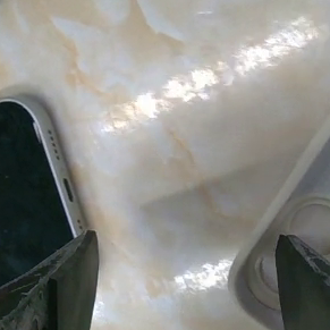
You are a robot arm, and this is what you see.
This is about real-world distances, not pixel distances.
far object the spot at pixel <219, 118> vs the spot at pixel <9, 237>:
The spot at pixel <9, 237>.
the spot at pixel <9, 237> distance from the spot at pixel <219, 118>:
89 millimetres.
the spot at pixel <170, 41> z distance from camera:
148 millimetres.
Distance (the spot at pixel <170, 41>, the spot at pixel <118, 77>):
21 millimetres.
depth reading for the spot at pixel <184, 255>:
163 millimetres.
